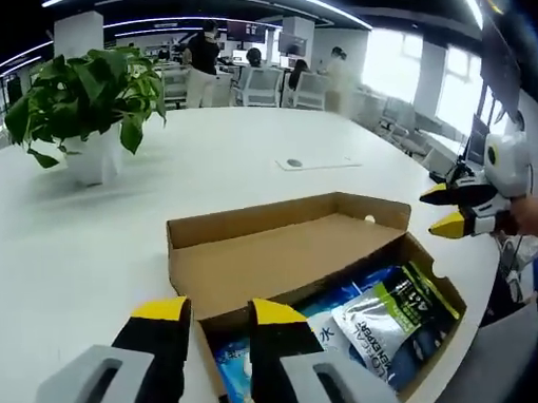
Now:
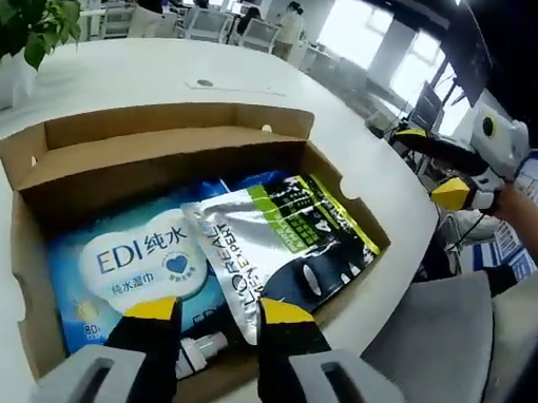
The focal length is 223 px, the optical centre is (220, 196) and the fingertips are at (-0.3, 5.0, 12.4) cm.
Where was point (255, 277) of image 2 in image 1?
[385, 356]
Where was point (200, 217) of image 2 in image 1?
[346, 319]
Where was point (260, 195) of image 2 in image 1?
[383, 294]
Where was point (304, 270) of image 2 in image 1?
[413, 344]
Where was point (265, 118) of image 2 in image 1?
[367, 209]
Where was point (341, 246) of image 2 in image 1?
[435, 320]
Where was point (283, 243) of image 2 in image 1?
[400, 327]
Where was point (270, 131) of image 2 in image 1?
[373, 221]
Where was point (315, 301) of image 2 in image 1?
[419, 364]
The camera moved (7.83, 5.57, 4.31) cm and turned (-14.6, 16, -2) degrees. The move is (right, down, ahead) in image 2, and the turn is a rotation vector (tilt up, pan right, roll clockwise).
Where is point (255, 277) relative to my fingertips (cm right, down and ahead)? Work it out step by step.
Same point in image 1: (385, 356)
Lens distortion: too large to triangulate
Estimated depth ≈ 14.4 cm
Right of the camera ≈ 2.4 cm
Down from the camera ≈ 5.5 cm
From the fingertips = (right, down, depth) − fingertips = (2.4, 5.5, 14.4) − (-0.3, 5.0, 12.4) = (2.7, 0.5, 2.0) cm
Would the fingertips close on that exact spot? no
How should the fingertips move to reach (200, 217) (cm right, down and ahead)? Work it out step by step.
Same point in image 1: (346, 319)
Lens distortion: too large to triangulate
Estimated depth ≈ 17.3 cm
Right of the camera = (x − centre x) × depth / focal length = (200 − 220) × 17.3 / 223 = -1.6 cm
Down from the camera = (y − centre y) × depth / focal length = (217 − 196) × 17.3 / 223 = 1.6 cm
From the fingertips = (right, down, depth) − fingertips = (-1.6, 1.6, 17.3) − (-0.3, 5.0, 12.4) = (-1.3, -3.4, 4.9) cm
Would the fingertips close on that exact spot? no
